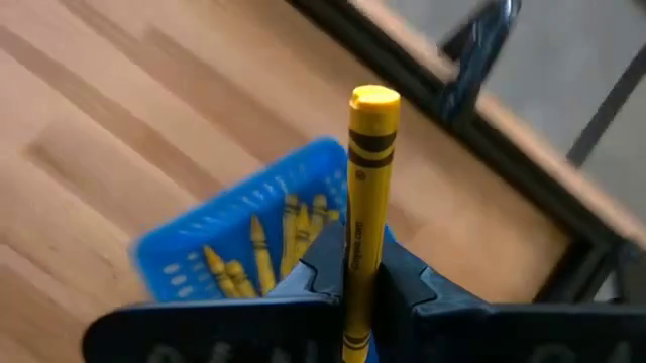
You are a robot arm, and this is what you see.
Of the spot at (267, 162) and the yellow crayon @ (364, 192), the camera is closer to the yellow crayon @ (364, 192).
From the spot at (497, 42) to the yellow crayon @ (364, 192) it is 177 millimeters.
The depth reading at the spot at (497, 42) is 189 millimeters.
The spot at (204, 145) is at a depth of 212 millimeters.
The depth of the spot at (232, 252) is 200 millimeters.
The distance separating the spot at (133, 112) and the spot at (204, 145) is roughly 49 millimeters.
